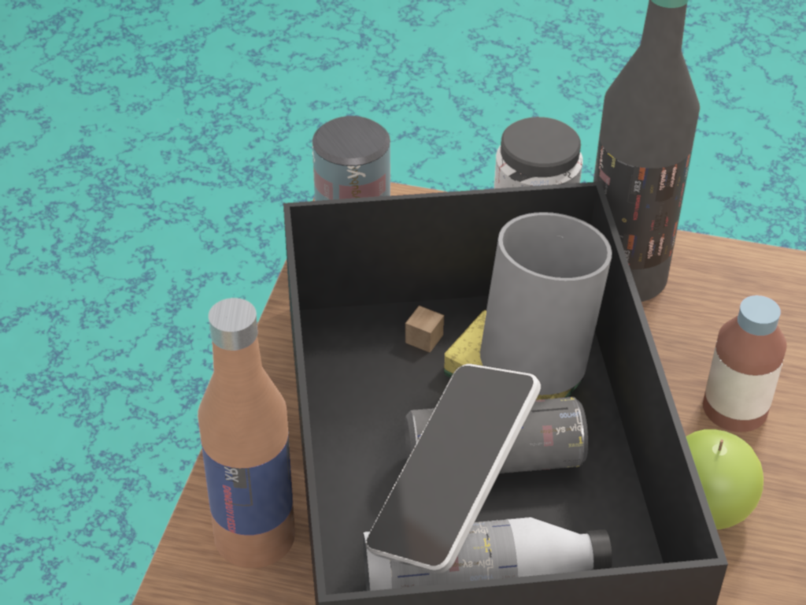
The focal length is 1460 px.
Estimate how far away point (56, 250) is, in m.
2.566
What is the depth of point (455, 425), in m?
1.023
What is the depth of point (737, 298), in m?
1.270
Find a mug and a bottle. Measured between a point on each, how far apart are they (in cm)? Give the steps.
Mug: pixel (542, 306), depth: about 108.5 cm
Bottle: pixel (745, 366), depth: about 111.0 cm
Offset in the image plane: about 16.3 cm
Depth offset = 111.0 - 108.5 = 2.5 cm
Total distance = sqrt(offset in the image plane^2 + depth offset^2) = sqrt(16.3^2 + 2.5^2) = 16.5 cm
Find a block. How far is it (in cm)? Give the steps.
Position in the image: (424, 328)
Edge pixels: (417, 347), (431, 311)
Span in the image = sqrt((431 - 417)^2 + (347 - 311)^2) = 39 px
True span: about 3.2 cm
Distance from the camera = focal length * true span / span in the image = 1460 * 3.2 / 39 = 119.8 cm
